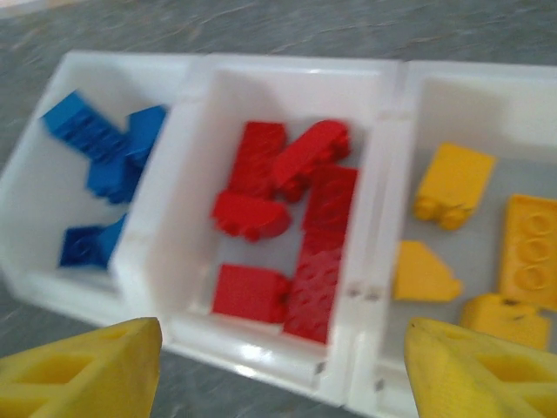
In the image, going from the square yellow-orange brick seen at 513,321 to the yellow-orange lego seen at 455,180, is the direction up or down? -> Up
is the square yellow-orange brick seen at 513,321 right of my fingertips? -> Yes
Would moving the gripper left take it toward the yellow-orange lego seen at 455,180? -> No
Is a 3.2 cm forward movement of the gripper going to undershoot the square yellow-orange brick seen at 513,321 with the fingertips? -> Yes
